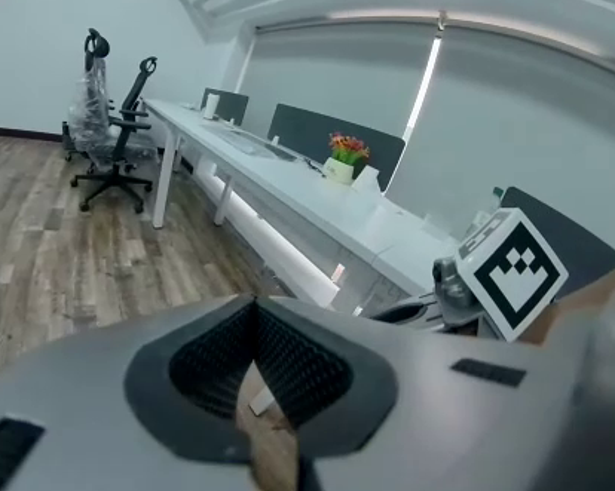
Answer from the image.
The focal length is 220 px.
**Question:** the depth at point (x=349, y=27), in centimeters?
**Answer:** 108.1

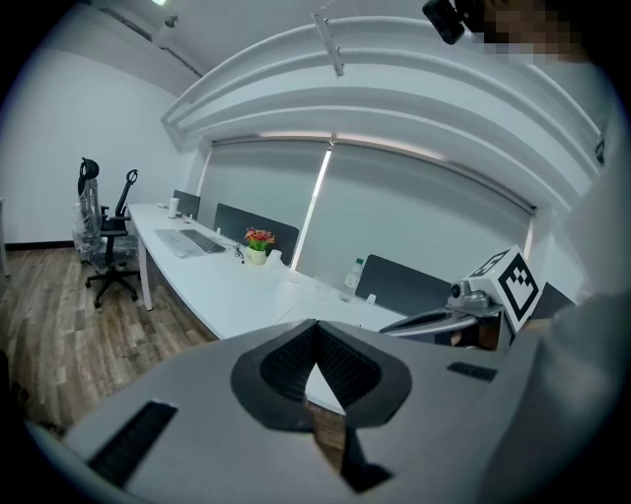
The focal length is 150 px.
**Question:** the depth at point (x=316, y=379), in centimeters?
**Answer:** 27.0

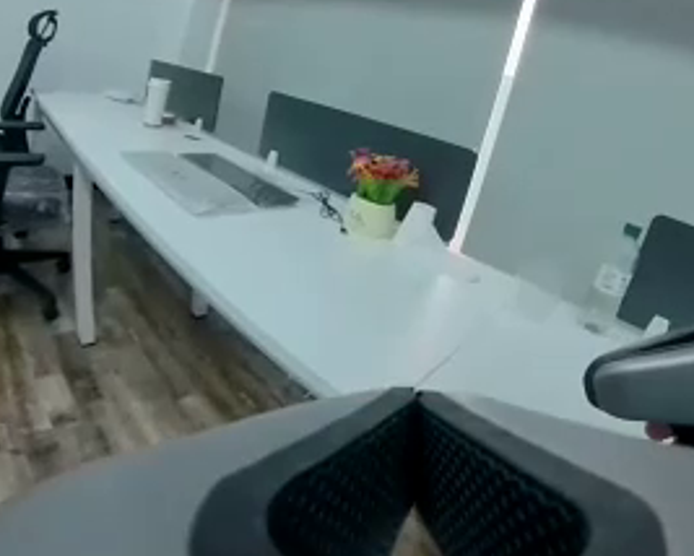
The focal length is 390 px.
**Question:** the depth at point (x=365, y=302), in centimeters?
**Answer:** 61.5

